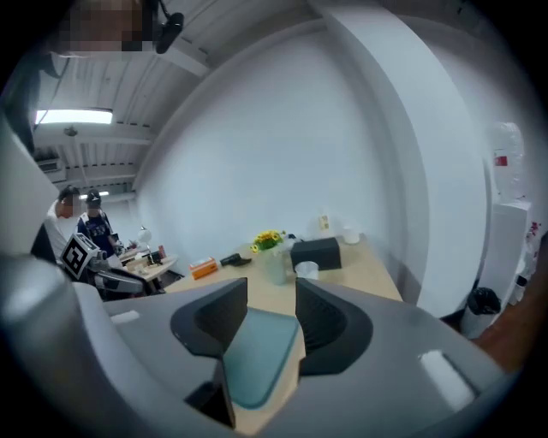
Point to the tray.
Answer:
[258, 360]

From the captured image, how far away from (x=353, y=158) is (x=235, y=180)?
38.83 inches

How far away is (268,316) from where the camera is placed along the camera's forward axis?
32.6 cm

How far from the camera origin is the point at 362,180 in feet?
2.431

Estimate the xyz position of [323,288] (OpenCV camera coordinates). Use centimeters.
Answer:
(3.4, 5.0, 7.9)

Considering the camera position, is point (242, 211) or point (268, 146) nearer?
point (268, 146)

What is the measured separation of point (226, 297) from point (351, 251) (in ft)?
2.285

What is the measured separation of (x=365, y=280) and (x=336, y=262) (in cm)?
12.8

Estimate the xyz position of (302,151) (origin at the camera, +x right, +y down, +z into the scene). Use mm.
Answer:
(214, -470, 874)

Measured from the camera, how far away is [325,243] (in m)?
0.558

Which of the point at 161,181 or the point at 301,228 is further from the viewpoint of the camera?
the point at 161,181

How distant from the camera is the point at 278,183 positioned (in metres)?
0.994

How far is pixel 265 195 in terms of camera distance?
3.467ft

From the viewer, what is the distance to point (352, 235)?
670 mm

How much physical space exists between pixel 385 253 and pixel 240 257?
1029mm

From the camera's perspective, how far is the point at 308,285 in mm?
88

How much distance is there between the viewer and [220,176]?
4.004 feet

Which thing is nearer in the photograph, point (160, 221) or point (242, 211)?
point (242, 211)
